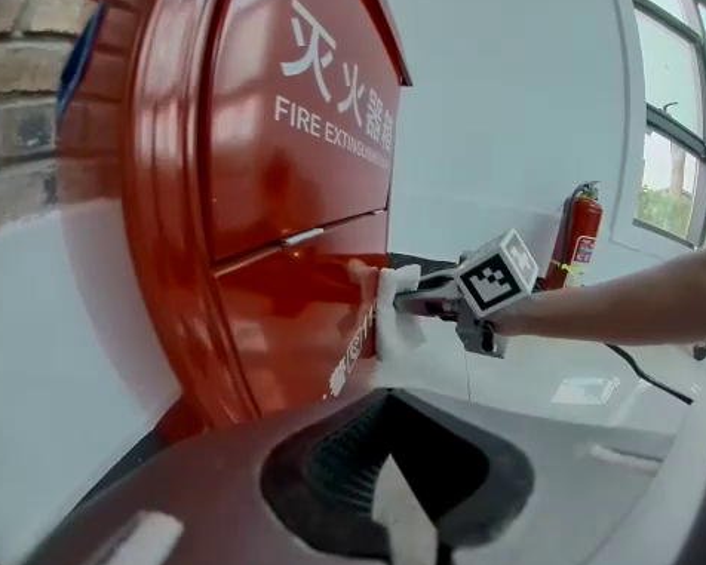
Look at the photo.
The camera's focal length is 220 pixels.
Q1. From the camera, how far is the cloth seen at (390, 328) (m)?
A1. The cloth seen at (390, 328) sits about 0.353 m away.

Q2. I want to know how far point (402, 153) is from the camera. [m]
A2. The camera is 0.754 m from point (402, 153).

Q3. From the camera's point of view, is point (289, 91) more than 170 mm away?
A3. no

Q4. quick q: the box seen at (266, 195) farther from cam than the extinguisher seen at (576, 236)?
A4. no

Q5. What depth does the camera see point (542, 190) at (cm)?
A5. The depth is 60.0 cm.

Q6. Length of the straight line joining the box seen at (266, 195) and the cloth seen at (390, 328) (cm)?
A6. approx 30.0 cm

